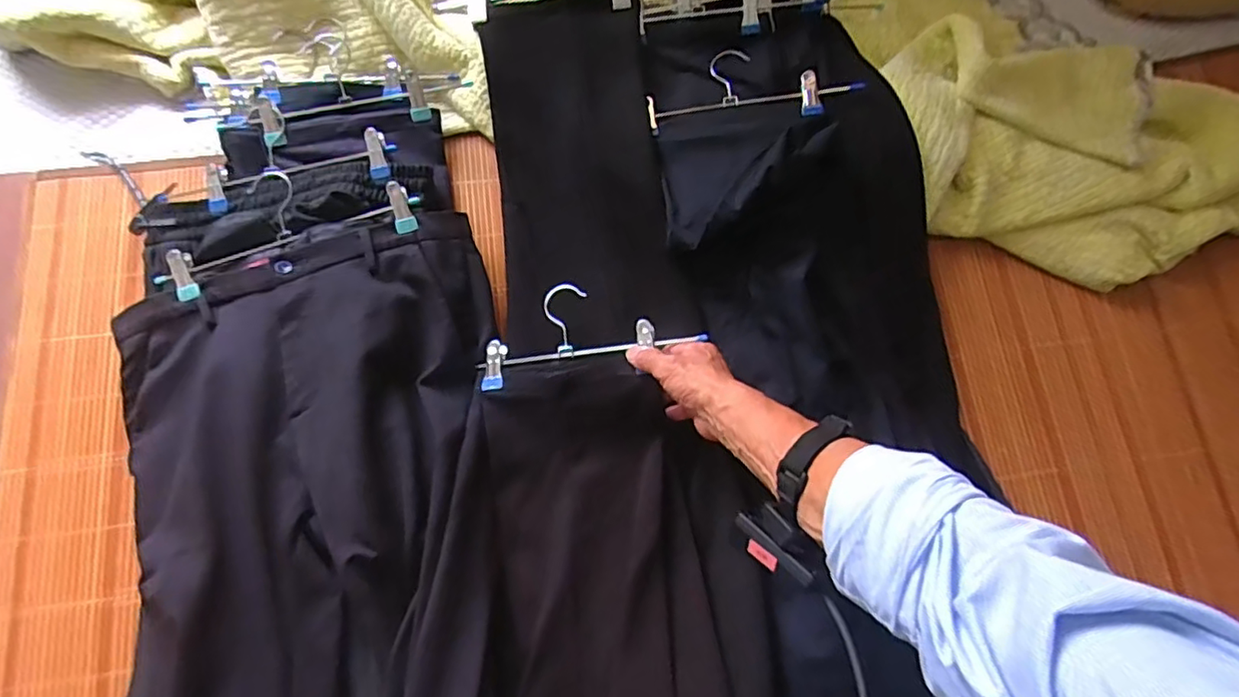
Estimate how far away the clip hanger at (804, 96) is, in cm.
69.2
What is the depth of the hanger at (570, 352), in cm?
63.0
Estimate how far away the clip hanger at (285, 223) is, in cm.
65.2
